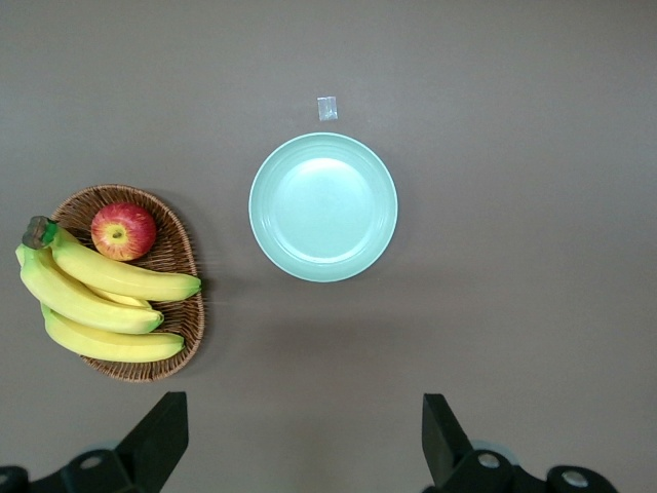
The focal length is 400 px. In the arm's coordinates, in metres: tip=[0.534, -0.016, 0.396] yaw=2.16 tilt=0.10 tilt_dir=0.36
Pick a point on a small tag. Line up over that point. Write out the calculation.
Small tag: pixel (327, 107)
Where the gripper would land: (331, 242)
Error right in the image ≈ -0.001 m
Error up in the image ≈ 0.181 m
Image right, in the arm's axes = (cos(yaw), sin(yaw)) = (cos(2.16), sin(2.16)) = (-0.556, 0.831)
Image up, in the arm's axes = (-sin(yaw), cos(yaw)) = (-0.831, -0.556)
Move = error right * image right + error up * image up = -0.001 * (-0.556, 0.831) + 0.181 * (-0.831, -0.556) = (-0.150, -0.101) m
Goal = tip + move = (0.534, -0.016) + (-0.150, -0.101) = (0.384, -0.117) m
Distance to move = sqrt((-0.150)^2 + (-0.101)^2) = 0.181 m
Already lined up (within 0.02 m)? 0.181 >= 0.02, so no
